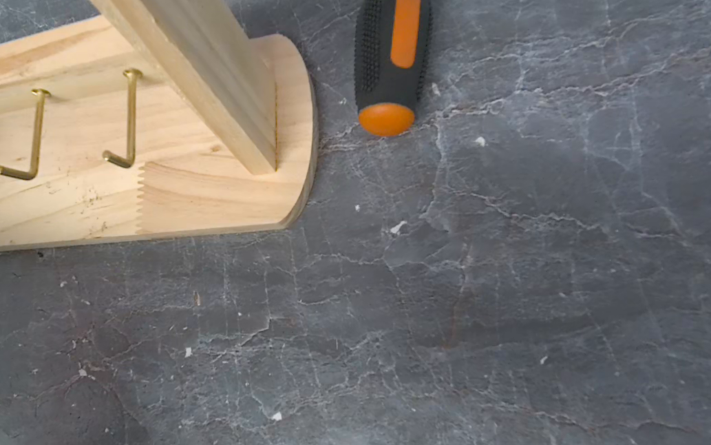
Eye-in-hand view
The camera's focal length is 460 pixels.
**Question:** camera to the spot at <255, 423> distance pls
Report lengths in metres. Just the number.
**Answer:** 0.201

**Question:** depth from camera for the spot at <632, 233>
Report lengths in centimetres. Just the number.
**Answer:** 19.9

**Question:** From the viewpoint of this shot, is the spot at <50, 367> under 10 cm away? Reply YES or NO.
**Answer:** NO

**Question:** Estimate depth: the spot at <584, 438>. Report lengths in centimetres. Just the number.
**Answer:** 18.4

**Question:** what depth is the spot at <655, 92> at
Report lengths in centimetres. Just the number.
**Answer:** 20.9

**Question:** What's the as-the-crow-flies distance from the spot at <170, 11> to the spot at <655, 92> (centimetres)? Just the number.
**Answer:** 18.4

